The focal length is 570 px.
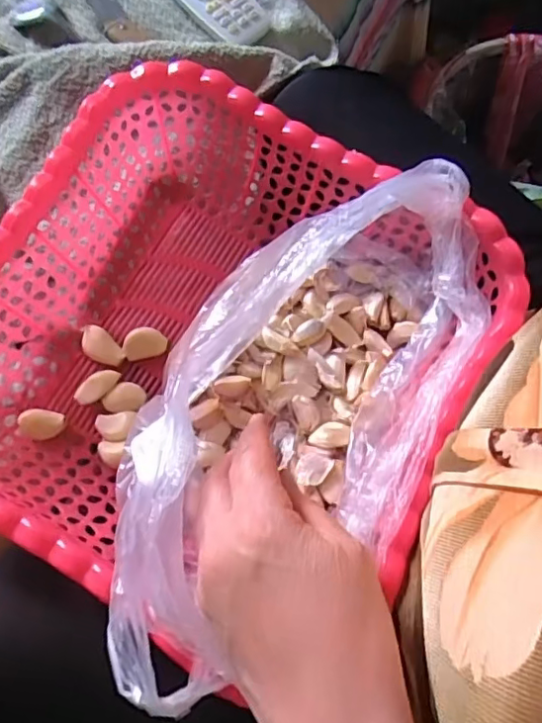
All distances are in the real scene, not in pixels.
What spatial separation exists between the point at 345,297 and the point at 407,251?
5.5 centimetres

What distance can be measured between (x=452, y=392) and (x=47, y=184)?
280 millimetres

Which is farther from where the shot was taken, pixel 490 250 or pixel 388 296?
pixel 388 296

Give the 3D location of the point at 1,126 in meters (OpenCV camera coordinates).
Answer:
(-0.216, -0.189, 0.432)

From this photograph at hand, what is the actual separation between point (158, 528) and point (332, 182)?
0.251m

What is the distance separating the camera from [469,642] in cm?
21.6

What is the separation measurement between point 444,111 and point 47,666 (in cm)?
65.0

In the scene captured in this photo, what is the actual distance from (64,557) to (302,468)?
0.151 metres

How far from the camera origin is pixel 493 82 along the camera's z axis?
2.371 ft

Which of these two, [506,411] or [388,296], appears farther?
[388,296]

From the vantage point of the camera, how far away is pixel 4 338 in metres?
0.377

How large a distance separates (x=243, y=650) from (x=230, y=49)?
425 millimetres

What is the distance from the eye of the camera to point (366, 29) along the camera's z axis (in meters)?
0.571

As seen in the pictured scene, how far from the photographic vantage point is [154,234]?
43.9cm

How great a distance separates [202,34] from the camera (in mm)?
484

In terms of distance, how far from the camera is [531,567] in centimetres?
20.6

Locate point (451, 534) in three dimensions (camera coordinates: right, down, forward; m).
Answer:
(0.075, 0.071, 0.248)

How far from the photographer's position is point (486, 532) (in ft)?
0.764

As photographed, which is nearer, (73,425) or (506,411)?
(506,411)

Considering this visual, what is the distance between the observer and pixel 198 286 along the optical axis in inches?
16.87

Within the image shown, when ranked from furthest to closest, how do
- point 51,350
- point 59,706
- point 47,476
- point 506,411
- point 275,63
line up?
point 275,63
point 51,350
point 47,476
point 59,706
point 506,411

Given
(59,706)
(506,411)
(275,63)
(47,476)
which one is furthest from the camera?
(275,63)

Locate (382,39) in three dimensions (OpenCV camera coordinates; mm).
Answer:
(123, -357, 597)
